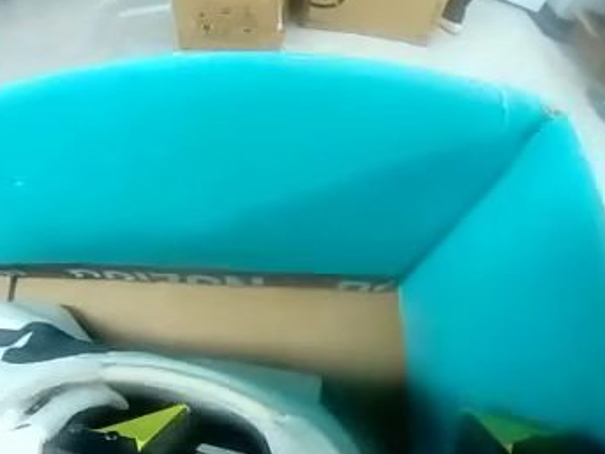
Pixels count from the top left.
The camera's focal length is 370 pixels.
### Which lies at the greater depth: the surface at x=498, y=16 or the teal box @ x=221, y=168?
the surface at x=498, y=16

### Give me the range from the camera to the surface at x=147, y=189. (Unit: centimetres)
12.3 cm

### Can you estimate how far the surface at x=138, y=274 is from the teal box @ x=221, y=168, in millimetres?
104 mm

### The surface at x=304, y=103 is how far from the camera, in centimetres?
9.3 cm

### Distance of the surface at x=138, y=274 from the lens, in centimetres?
18.7 cm

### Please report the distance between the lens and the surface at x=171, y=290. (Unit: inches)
7.7 in

